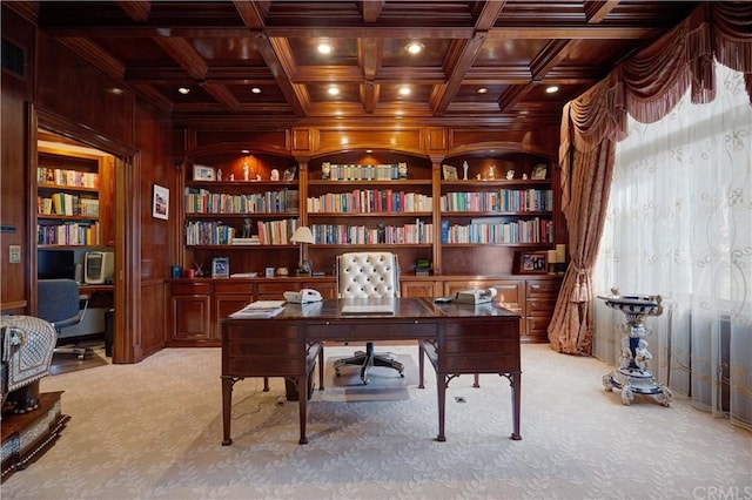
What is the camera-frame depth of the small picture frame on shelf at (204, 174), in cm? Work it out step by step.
Opposite edges: (192, 173), (216, 173)
Physical size across the view: about 30.9 cm
Size in pixels = 216 - 192 = 24 px
Focal length: about 370 px
Distance = focal length * physical size / size in pixels = 370 * 30.9 / 24 = 476.4 cm
